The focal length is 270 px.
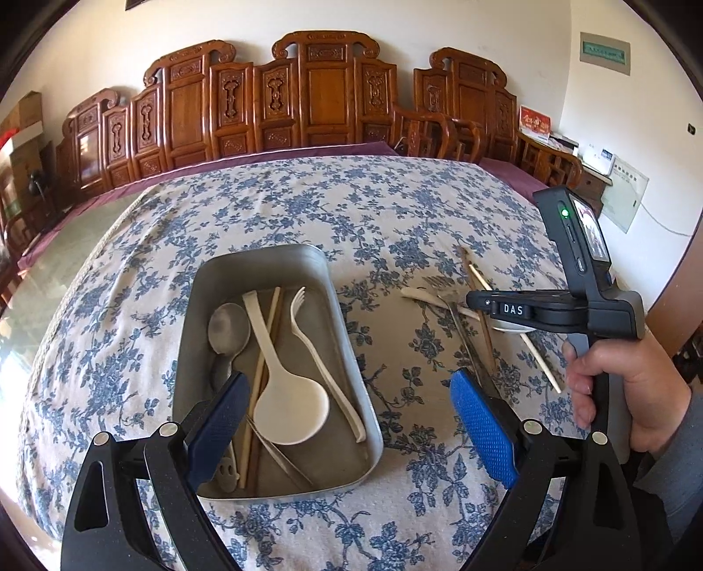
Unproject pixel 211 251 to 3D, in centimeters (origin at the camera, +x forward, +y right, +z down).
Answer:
(33.3, -19.2, -6.5)

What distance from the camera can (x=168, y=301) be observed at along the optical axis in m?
0.263

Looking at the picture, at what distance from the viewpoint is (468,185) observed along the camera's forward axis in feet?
1.838

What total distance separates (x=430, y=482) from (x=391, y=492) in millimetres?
29

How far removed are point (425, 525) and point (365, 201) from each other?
1.486 ft

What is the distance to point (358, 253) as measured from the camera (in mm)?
336

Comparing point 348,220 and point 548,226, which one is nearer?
point 548,226

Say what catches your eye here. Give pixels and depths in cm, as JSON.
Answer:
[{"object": "rectangular grey metal tray", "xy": [322, 327], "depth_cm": 24.8}]

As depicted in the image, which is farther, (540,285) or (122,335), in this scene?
(540,285)

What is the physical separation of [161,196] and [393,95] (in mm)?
1188

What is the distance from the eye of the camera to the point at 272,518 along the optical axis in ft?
0.431

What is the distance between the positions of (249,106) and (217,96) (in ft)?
0.608

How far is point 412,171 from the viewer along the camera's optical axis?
594 millimetres

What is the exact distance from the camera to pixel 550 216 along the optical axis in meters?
0.145

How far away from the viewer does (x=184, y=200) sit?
45.9cm

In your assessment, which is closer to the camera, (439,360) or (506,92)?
(439,360)

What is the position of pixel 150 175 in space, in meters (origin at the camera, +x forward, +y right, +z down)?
(1.025, -1.057, -0.652)

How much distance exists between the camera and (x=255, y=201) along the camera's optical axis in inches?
17.39
